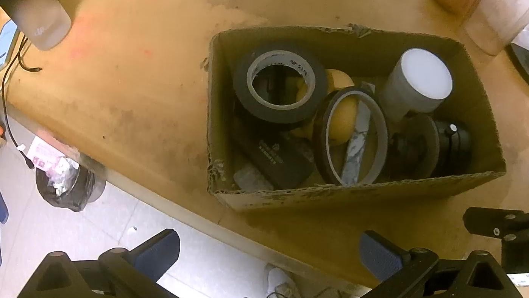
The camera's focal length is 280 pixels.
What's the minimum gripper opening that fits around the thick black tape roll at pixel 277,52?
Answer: 6.9 centimetres
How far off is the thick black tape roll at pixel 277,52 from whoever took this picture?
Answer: 21.1 centimetres
